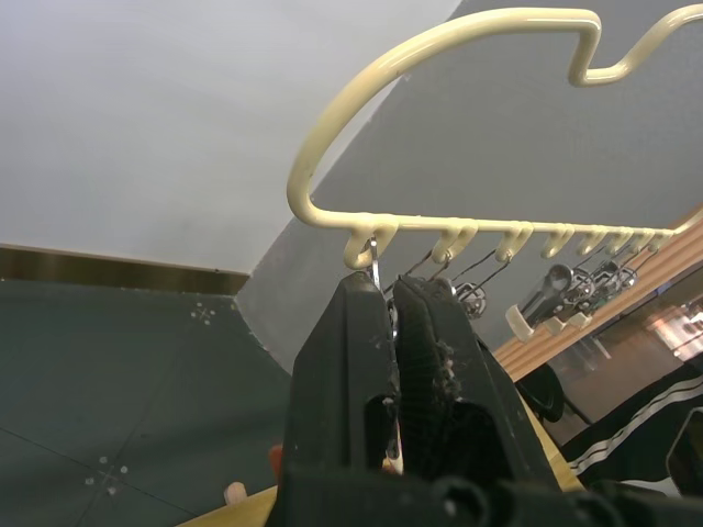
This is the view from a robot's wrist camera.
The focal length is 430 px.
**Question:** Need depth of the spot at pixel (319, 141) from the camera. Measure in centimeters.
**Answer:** Roughly 9.9 cm.

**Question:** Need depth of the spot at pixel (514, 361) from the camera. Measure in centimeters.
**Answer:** Roughly 64.6 cm.

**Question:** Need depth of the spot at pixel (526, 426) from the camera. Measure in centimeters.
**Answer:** Roughly 6.8 cm.

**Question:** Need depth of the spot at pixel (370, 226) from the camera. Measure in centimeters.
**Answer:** Roughly 10.3 cm.

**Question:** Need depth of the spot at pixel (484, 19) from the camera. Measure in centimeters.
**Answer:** Roughly 9.0 cm.

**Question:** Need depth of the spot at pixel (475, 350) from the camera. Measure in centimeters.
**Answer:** Roughly 7.2 cm.

